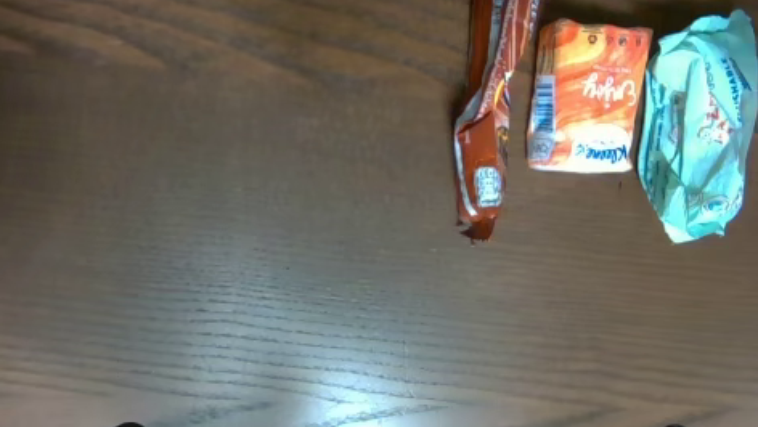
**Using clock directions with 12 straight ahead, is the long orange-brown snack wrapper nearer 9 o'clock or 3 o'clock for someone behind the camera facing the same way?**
3 o'clock

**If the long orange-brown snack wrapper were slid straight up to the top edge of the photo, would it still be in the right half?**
yes

